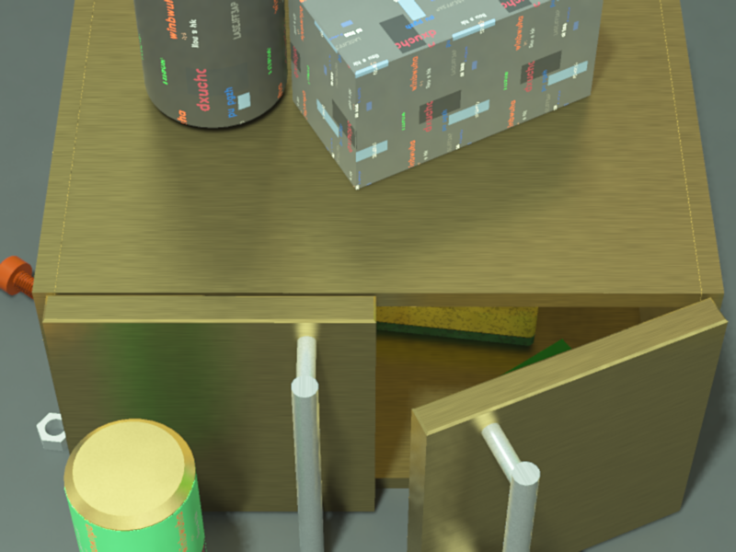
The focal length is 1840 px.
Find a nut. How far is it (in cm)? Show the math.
Pixel: (49, 426)
Edge pixels: (47, 415), (55, 450)
Span in the image = √((55 - 47)² + (450 - 415)²) = 36 px
True span ≈ 1.8 cm
Depth = focal length × true span / span in the image = 1840 × 1.8 / 36 = 92.0 cm
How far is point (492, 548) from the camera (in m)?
0.827
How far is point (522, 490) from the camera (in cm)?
72.2
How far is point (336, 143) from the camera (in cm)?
80.8
